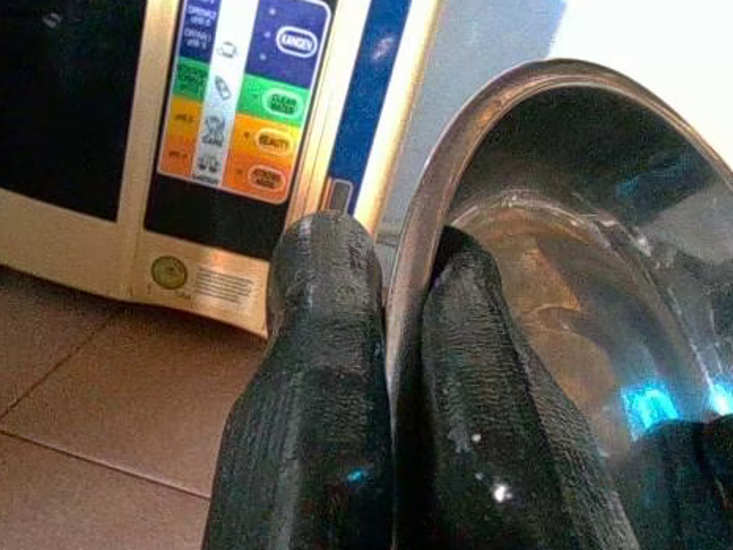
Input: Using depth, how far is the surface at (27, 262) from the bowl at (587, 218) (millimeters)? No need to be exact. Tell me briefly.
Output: The distance of the surface at (27, 262) from the bowl at (587, 218) is about 285 mm.
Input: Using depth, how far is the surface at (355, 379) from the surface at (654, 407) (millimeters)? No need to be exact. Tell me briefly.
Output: The distance of the surface at (355, 379) from the surface at (654, 407) is about 149 mm.
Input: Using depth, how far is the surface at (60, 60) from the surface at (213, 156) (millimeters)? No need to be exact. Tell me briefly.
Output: The distance of the surface at (60, 60) from the surface at (213, 156) is about 85 mm.
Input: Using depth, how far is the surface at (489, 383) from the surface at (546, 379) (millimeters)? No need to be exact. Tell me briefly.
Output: The distance of the surface at (489, 383) from the surface at (546, 379) is about 7 mm.
